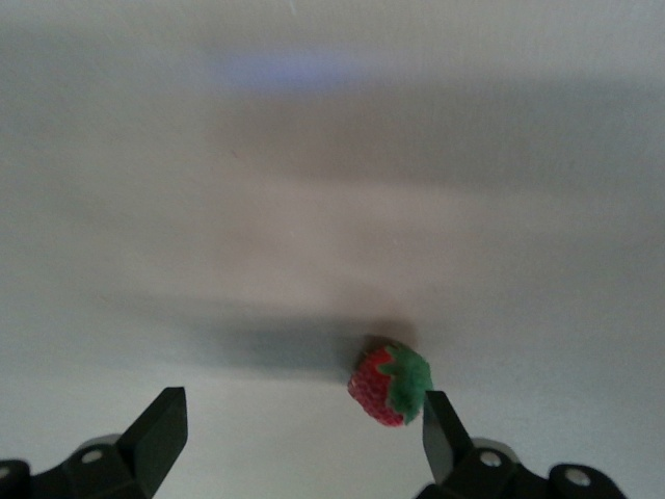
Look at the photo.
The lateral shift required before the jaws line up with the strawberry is 1.3 in to the right.
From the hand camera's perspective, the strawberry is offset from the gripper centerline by 0.3 in up.
